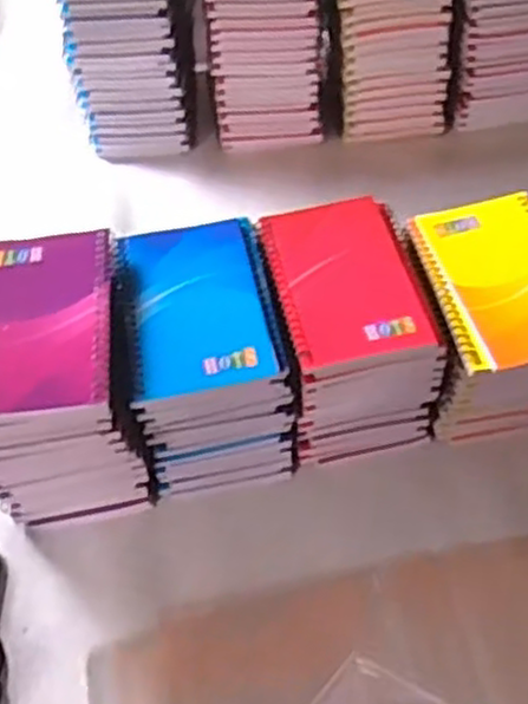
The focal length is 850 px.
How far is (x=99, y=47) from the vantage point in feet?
2.27

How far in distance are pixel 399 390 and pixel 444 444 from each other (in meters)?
0.07

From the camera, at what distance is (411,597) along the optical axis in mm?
518

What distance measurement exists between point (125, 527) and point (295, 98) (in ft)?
1.29

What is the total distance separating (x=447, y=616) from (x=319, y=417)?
0.14 m

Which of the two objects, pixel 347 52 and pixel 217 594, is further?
pixel 347 52

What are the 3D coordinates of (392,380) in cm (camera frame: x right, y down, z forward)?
(7.9, 1.8, 52.3)

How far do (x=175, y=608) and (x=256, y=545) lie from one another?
0.207 feet

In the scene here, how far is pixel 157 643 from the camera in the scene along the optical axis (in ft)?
1.67

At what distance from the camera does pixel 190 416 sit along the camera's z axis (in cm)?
49.9

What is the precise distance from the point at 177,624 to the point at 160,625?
0.035 ft

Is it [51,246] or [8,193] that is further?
[8,193]

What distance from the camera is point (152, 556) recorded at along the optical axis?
542 millimetres

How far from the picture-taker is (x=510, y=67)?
72.8cm

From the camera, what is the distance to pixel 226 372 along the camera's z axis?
47.9 cm

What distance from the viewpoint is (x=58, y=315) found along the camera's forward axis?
481 millimetres

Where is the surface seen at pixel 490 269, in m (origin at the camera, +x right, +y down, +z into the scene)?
(0.143, -0.052, 0.534)

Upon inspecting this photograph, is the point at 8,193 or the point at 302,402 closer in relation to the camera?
the point at 302,402

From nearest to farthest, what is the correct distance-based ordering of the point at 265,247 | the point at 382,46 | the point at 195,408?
1. the point at 195,408
2. the point at 265,247
3. the point at 382,46

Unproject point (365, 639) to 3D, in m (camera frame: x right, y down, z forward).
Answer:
(0.059, 0.167, 0.501)

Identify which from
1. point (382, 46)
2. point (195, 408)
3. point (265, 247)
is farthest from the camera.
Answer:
point (382, 46)

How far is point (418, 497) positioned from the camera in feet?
1.82

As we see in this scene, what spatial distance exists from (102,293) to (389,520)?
229mm
